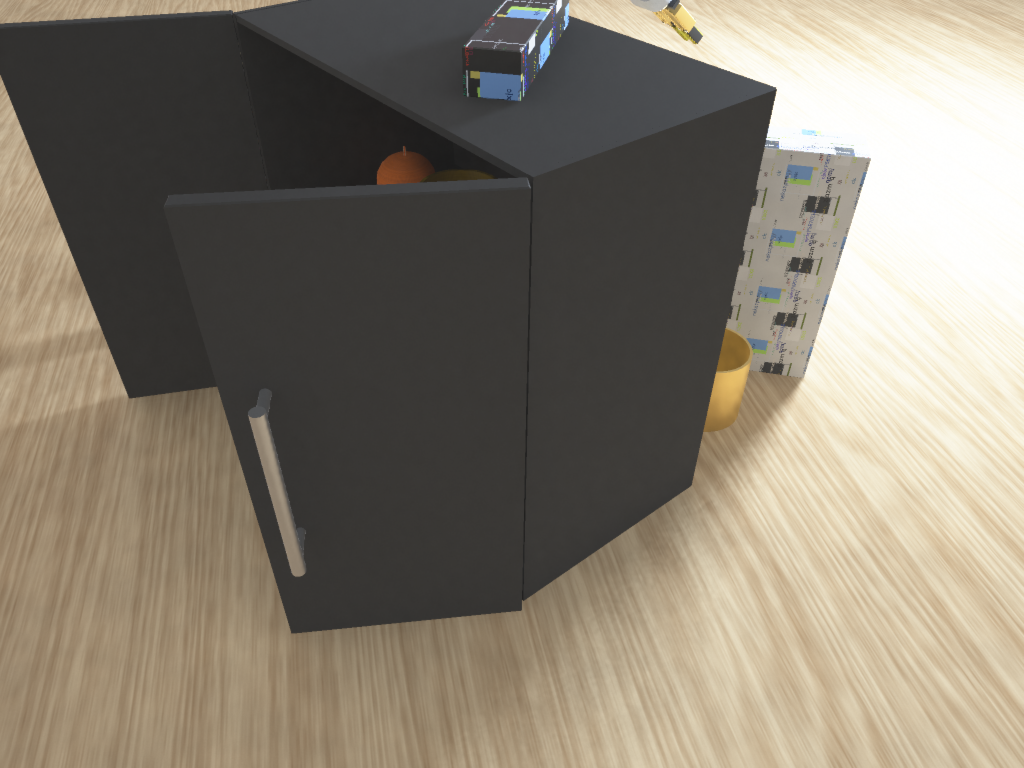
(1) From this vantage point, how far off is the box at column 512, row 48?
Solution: approx. 21.3 inches
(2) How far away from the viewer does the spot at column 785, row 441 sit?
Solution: approx. 35.3 inches
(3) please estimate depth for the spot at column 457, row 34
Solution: approx. 26.5 inches
